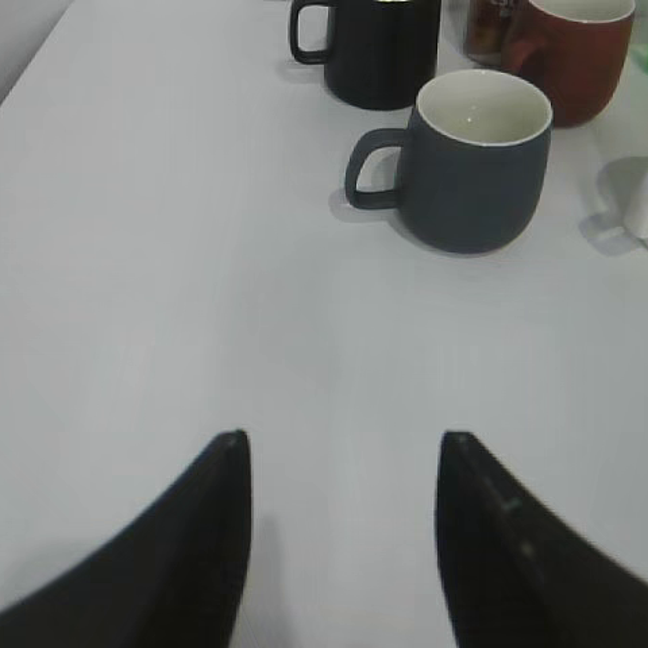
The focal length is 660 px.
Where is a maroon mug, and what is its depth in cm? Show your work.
Position in the image: (566, 46)
Edge pixels: (502, 63), (623, 63)
Span in the image = 623 - 502 = 121 px
True span ≈ 8.9 cm
Distance from the camera = focal length * true span / span in the image = 660 * 8.9 / 121 = 48.5 cm
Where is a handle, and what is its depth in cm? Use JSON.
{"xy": [644, 222], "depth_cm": 39.4}
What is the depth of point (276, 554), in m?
0.288
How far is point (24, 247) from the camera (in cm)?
41.1
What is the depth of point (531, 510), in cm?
8.9
